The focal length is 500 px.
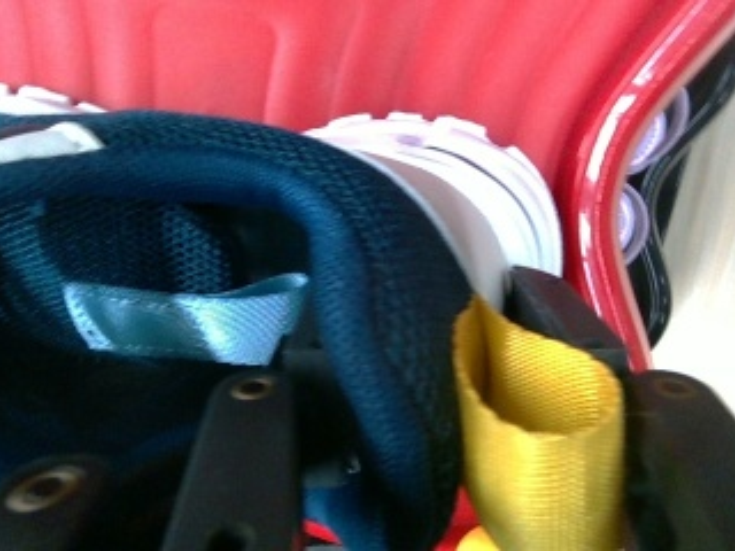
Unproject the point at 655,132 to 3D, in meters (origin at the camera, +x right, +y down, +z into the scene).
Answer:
(0.178, -0.089, 0.298)

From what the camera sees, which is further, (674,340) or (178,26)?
(674,340)

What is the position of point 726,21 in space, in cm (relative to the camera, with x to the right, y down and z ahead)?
(9.5, -6.7, 12.7)

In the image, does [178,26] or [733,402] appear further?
[733,402]

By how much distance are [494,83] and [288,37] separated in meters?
0.063

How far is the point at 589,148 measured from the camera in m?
0.145

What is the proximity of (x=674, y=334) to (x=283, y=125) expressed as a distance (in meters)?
0.396

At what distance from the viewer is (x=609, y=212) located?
0.484 feet

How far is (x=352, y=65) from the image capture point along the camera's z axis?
0.487 feet

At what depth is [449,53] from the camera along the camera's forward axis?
5.83 inches

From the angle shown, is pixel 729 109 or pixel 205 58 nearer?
pixel 205 58

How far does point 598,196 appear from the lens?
0.146 metres

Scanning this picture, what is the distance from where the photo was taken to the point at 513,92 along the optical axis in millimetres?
150

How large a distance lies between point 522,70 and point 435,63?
0.087 ft

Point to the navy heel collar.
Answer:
(361, 230)

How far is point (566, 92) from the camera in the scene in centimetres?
14.7

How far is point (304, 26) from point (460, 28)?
0.046m

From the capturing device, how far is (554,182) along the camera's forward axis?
0.154 m
